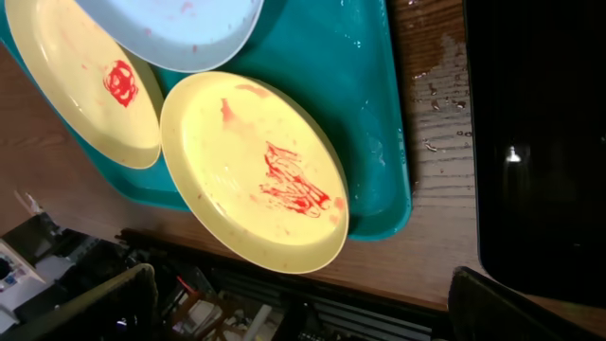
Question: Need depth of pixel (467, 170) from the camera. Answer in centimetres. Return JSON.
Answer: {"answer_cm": 18.6}

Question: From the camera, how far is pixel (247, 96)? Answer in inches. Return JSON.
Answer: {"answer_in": 8.8}

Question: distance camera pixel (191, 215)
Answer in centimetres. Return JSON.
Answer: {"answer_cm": 39.5}

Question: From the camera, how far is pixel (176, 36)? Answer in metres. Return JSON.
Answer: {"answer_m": 0.224}

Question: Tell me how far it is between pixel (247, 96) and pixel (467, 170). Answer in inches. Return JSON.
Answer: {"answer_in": 6.1}

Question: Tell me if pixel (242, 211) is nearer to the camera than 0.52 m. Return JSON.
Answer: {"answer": true}

